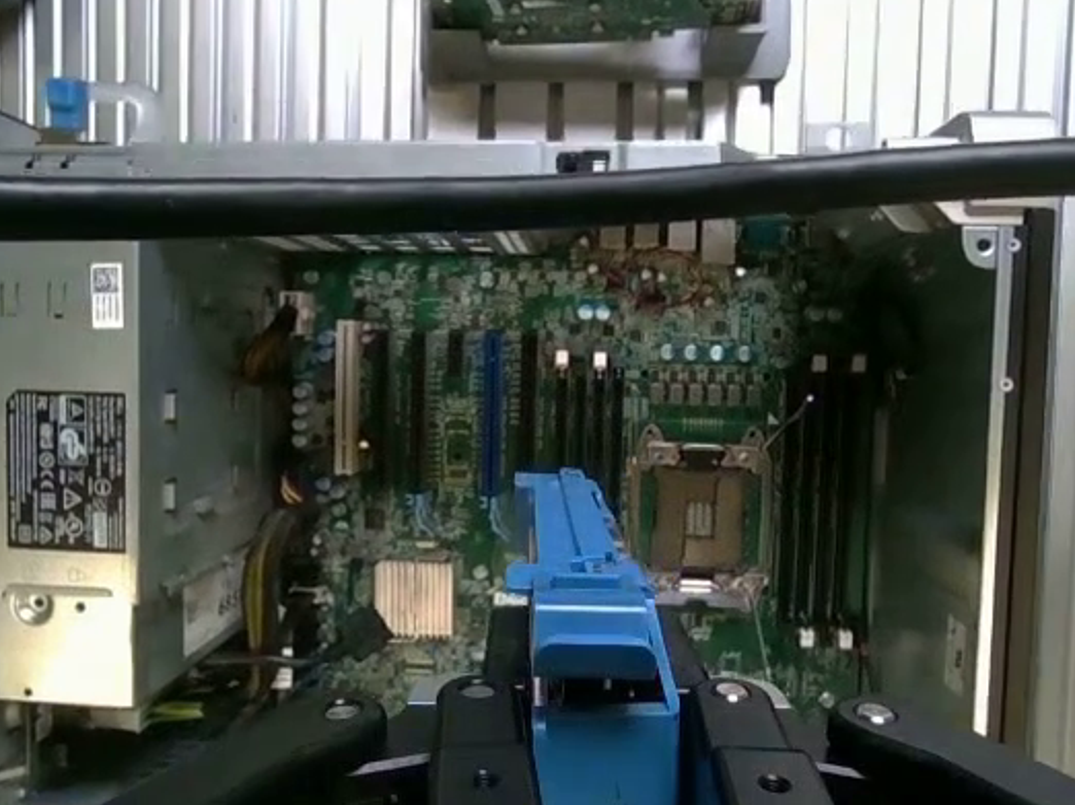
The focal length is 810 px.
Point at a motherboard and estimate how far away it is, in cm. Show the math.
Pixel: (653, 369)
Opposite edges: (297, 465), (853, 468)
Apparent size = sqrt((853 - 297)^2 + (468 - 465)^2) = 556 px
Physical size: about 30.9 cm
Depth = focal length * physical size / apparent size = 810 * 30.9 / 556 = 45.0 cm
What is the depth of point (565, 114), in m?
0.465
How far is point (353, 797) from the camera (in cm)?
9.8
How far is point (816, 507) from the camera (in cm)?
44.4
